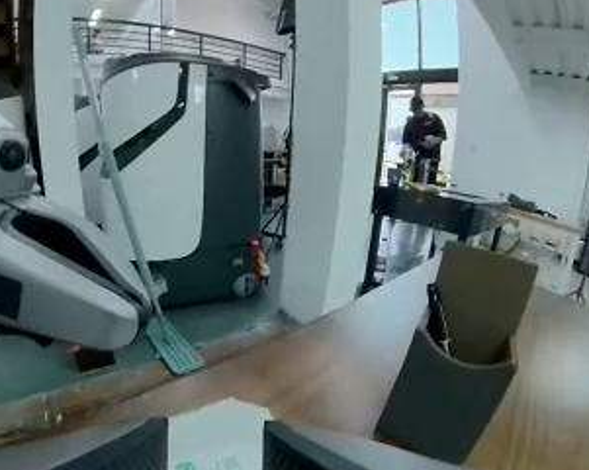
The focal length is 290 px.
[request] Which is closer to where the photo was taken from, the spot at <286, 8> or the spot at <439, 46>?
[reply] spot at <286, 8>
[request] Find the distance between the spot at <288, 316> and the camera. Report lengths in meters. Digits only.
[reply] 1.28
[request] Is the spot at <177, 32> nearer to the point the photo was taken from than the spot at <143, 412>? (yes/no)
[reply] no
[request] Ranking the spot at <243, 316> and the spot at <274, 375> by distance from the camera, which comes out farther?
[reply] spot at <243, 316>
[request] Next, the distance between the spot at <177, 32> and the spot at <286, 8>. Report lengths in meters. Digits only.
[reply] 5.66
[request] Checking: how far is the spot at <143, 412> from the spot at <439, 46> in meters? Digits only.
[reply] 7.06
